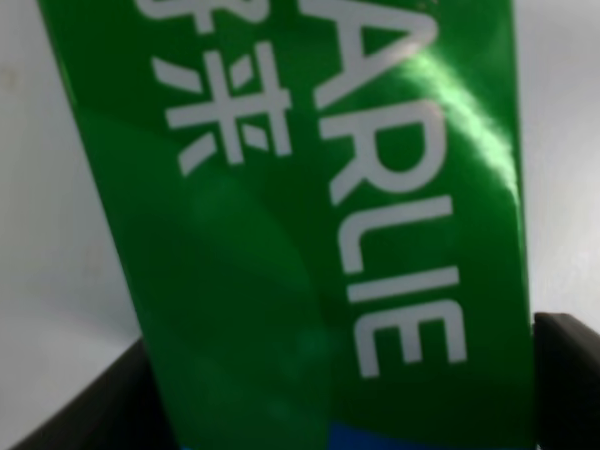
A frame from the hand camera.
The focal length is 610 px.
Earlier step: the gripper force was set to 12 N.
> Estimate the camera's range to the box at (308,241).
3.3 inches.
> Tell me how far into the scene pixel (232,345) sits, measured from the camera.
3.5 inches.
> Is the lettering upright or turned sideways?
Turned sideways
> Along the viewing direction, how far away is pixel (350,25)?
3.0 inches.
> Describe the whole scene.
A glossy green package with white letters and a white Chinese character fills the middle of the view, with some blue at its bottom edge. Dark gripper fingers appear on either side of it near the bottom. The background is a plain, pale grey surface.
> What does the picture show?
A close-up of a shiny green package with white lettering, with dark gripper fingers at the lower edges.
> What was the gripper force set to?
The gripper force was set to 12 N.
